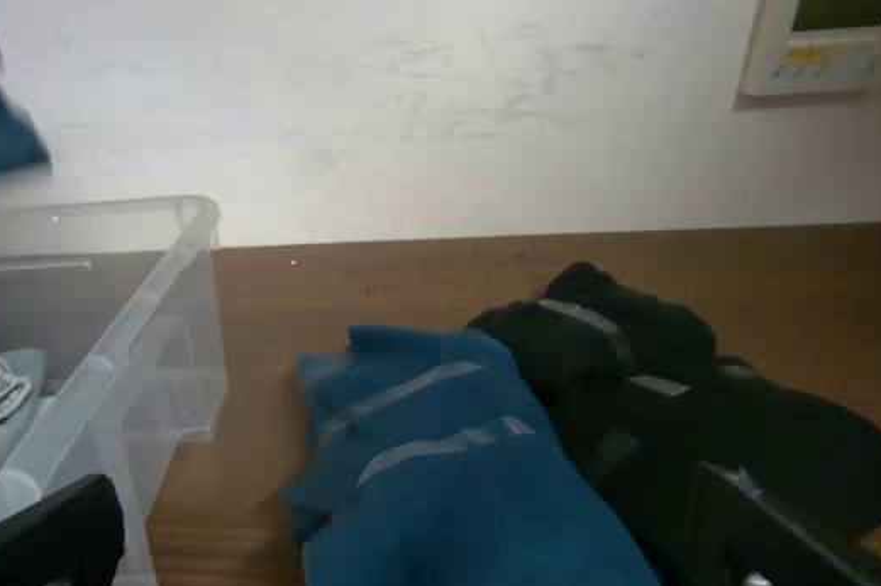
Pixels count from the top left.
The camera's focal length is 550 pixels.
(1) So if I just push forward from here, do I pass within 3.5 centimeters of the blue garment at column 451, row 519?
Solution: Nope.
